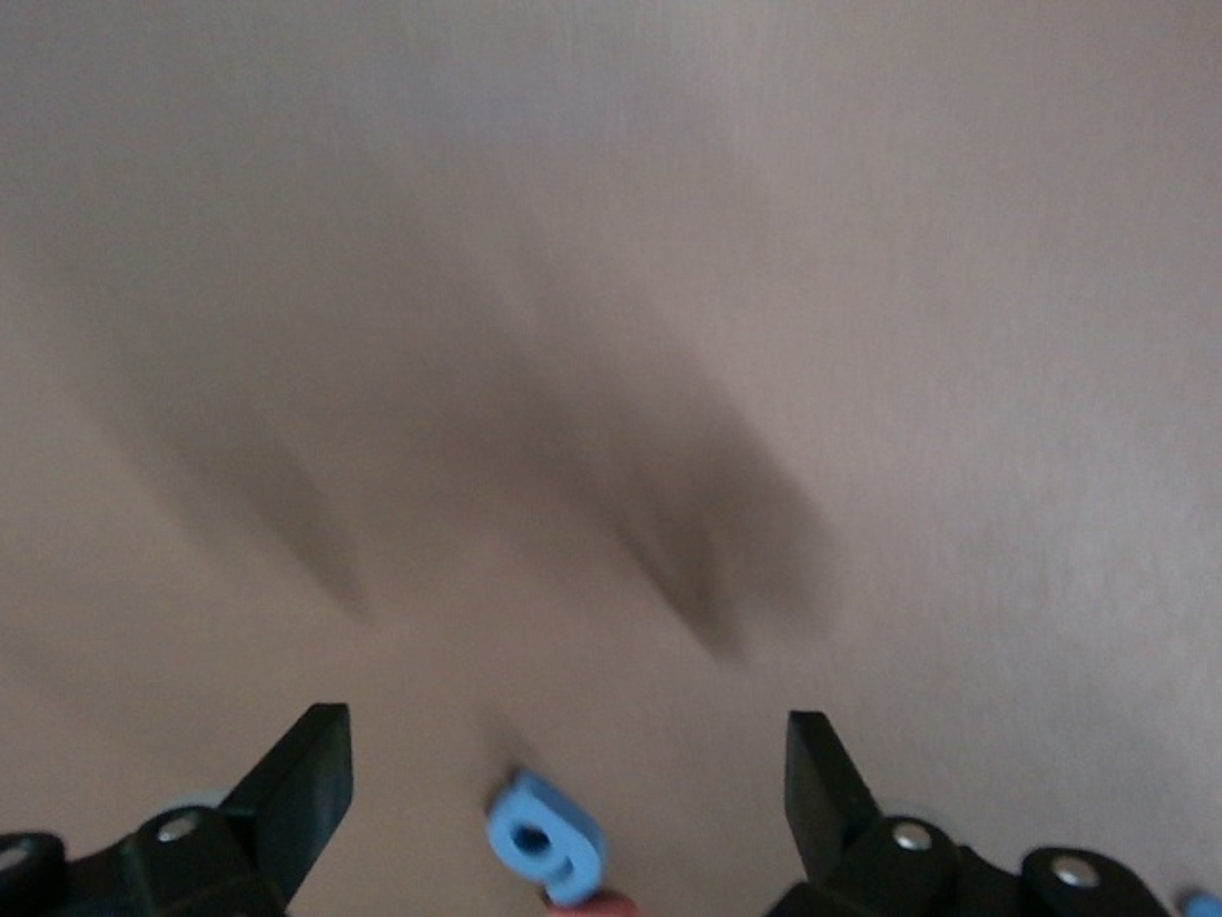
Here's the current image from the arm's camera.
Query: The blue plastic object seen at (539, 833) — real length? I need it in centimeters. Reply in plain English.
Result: I'd put the blue plastic object seen at (539, 833) at 3.5 centimetres.
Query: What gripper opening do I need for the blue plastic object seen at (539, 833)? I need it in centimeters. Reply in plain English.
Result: Best guess: 2.5 centimetres.
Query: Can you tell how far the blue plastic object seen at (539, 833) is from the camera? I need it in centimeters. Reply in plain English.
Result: Looks like 20.6 centimetres.
